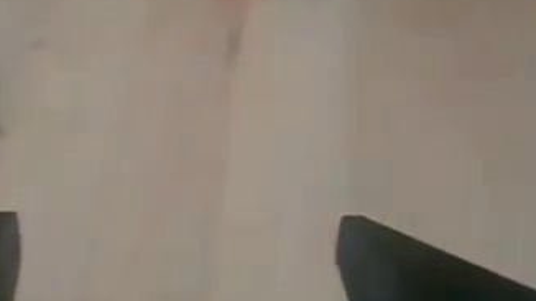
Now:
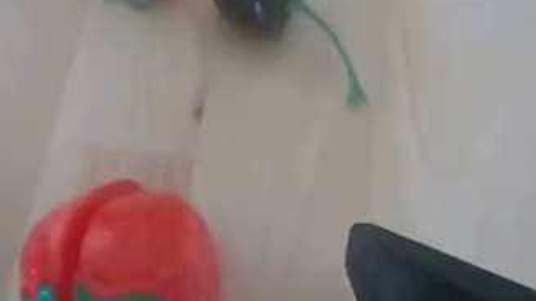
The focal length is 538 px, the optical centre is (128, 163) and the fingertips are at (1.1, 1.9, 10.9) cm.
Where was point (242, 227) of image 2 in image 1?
out of view
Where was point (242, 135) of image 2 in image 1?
out of view
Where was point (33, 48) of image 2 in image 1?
out of view
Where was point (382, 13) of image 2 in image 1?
[20, 78]
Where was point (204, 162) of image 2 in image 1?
out of view
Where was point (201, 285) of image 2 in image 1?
out of view
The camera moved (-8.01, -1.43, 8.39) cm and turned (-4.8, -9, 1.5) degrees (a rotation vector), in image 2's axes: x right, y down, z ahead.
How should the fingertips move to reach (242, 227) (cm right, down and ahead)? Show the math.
In image 1: out of view, so can't triangulate
Depth by eye ~ 14.0 cm
Right of the camera = (x - centre x) * depth / focal length = (242 - 128) * 14.0 / 538 = 3.0 cm
Down from the camera = (y - centre y) * depth / focal length = (227 - 163) * 14.0 / 538 = 1.7 cm
Offset = (right, down, depth) - fingertips = (3.0, 1.7, 14.0) - (1.1, 1.9, 10.9) = (1.9, -0.2, 3.1) cm
Would the fingertips close on that exact spot? no
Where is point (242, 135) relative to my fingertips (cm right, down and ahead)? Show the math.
In image 1: out of view, so can't triangulate
Depth by eye ~ 14.8 cm
Right of the camera = (x - centre x) * depth / focal length = (242 - 128) * 14.8 / 538 = 3.1 cm
Down from the camera = (y - centre y) * depth / focal length = (135 - 163) * 14.8 / 538 = -0.8 cm
Offset = (right, down, depth) - fingertips = (3.1, -0.8, 14.8) - (1.1, 1.9, 10.9) = (2.0, -2.7, 3.9) cm
Would the fingertips close on that exact spot? no
